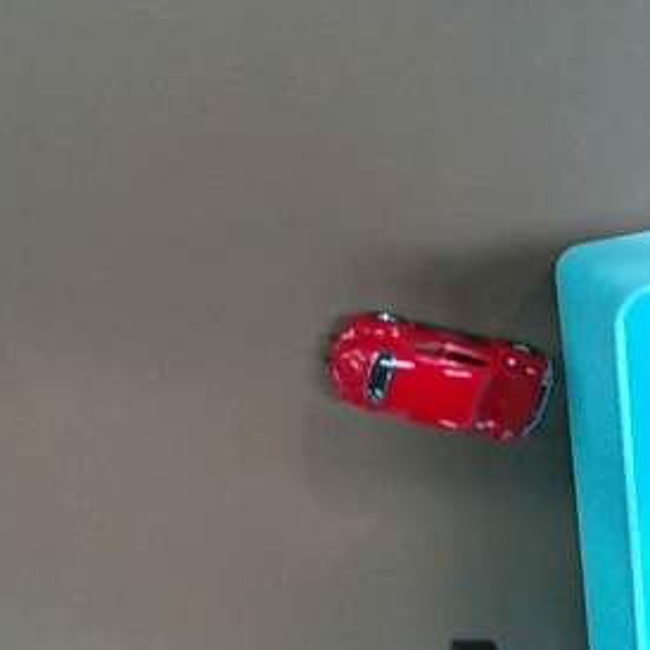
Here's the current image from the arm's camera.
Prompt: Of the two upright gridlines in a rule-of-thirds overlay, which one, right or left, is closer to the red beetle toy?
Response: right

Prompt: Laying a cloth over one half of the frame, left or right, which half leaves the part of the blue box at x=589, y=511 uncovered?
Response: left

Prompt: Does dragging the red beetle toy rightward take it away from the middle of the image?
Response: yes

